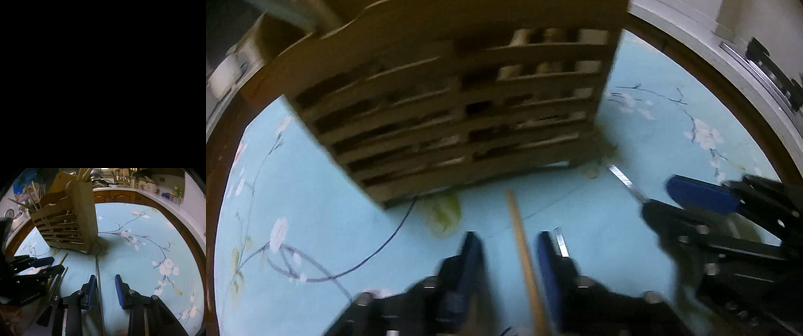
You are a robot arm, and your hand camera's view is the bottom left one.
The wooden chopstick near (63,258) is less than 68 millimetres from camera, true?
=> no
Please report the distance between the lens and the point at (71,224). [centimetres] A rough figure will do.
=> About 10 centimetres.
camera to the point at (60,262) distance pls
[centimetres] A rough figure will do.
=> Close to 15 centimetres.
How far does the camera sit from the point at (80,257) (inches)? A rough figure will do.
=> Close to 6 inches.
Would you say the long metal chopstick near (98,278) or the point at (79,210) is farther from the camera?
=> The long metal chopstick near (98,278) is the more distant one.
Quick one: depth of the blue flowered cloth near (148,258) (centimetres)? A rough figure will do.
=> Depth: 13 centimetres.
